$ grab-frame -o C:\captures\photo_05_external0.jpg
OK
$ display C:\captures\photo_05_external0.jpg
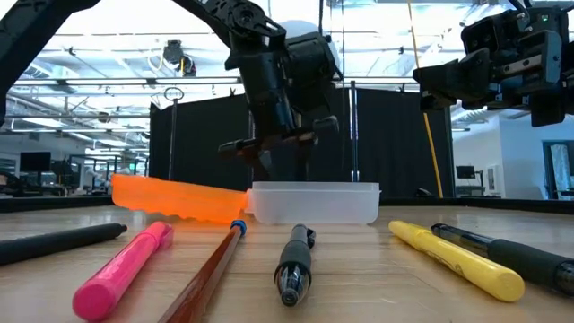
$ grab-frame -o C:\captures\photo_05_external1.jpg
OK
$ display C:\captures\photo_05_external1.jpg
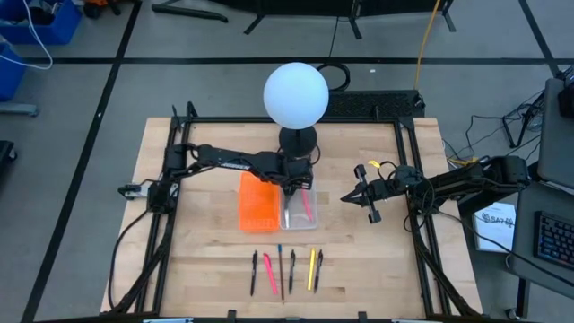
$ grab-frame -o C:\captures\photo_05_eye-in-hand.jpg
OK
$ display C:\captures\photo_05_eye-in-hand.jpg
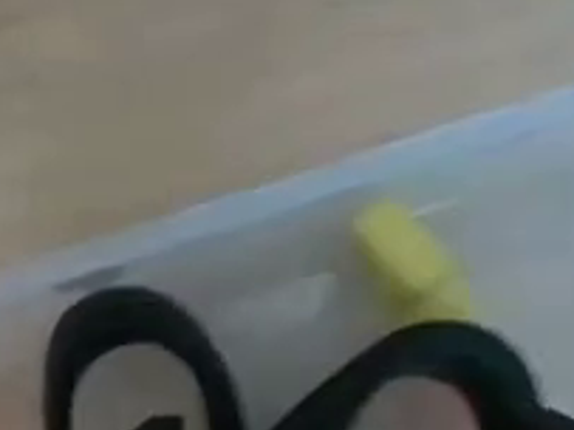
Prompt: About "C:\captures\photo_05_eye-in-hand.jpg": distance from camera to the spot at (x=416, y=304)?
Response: 126 millimetres

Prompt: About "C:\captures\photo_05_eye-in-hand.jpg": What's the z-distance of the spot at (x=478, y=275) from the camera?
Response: 129 millimetres

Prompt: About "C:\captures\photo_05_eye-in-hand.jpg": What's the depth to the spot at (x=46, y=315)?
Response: 118 millimetres

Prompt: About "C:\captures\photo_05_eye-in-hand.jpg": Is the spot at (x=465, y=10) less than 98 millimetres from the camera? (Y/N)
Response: N

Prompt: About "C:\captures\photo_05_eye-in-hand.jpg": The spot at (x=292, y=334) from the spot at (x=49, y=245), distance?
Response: 34 millimetres

